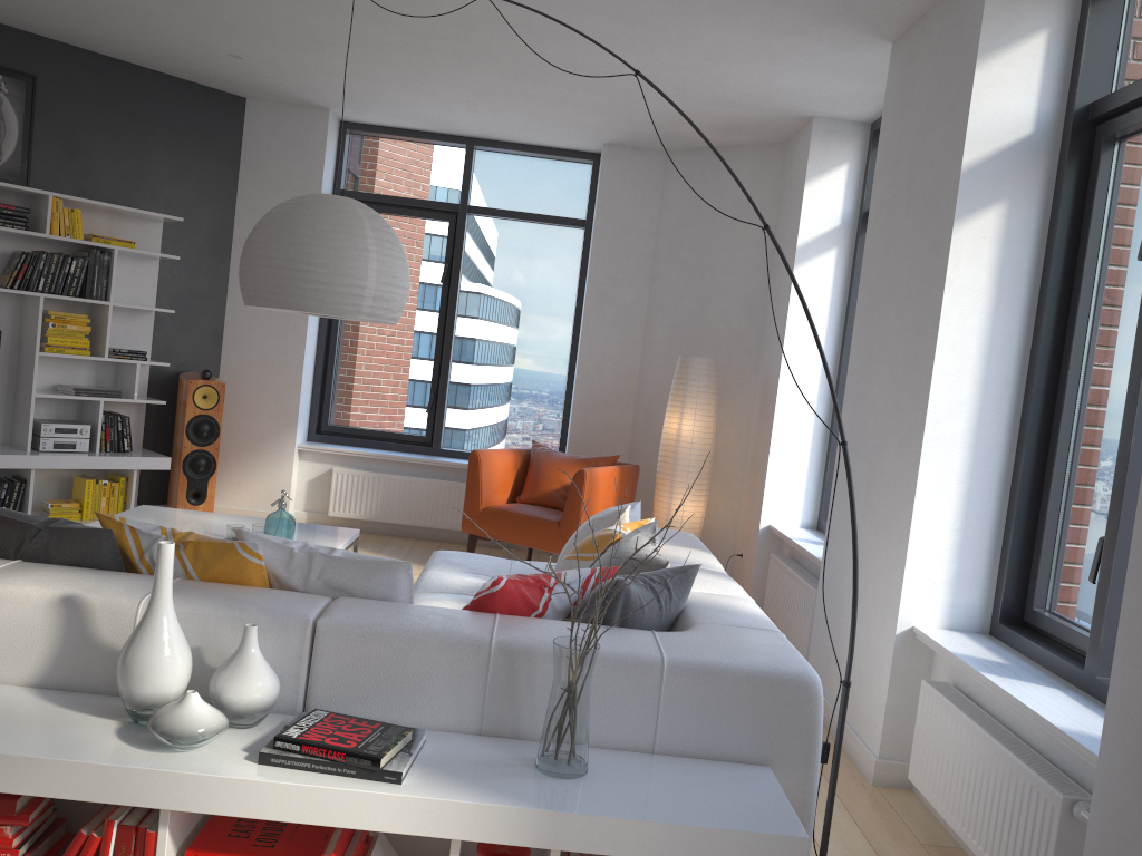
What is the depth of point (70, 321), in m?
6.143
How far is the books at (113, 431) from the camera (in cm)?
638.0
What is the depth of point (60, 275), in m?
5.990
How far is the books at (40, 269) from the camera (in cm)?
595.7
